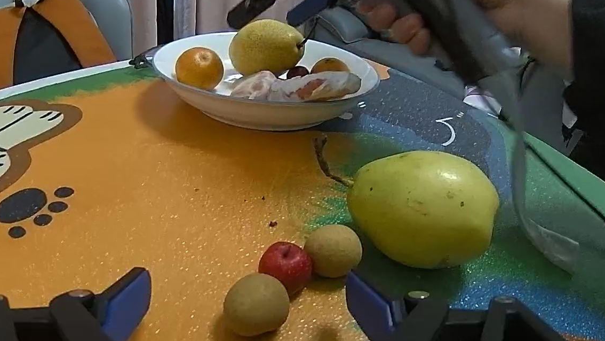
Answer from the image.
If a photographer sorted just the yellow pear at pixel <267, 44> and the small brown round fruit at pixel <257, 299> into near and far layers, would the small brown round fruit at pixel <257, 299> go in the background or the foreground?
The foreground.
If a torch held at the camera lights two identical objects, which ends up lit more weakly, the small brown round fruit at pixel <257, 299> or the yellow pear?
The yellow pear.
